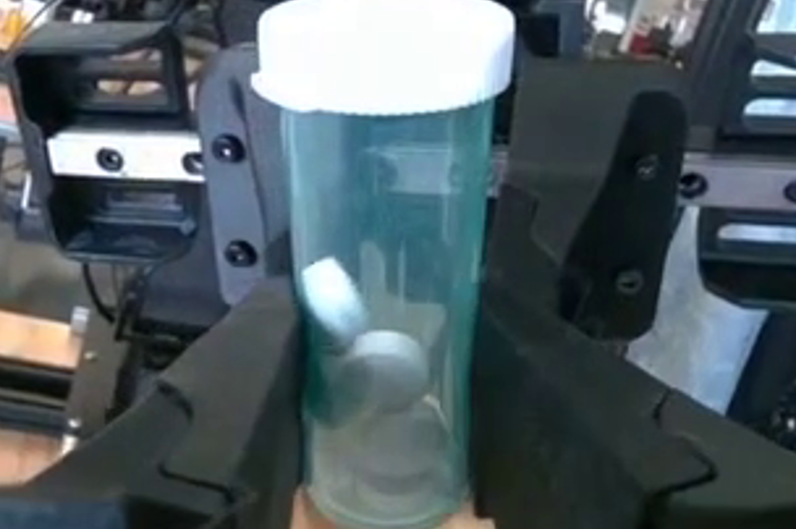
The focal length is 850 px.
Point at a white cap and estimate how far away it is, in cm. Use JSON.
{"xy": [370, 51], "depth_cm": 8.6}
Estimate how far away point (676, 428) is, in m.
0.07
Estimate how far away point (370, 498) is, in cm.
10.2
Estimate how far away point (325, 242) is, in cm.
9.4
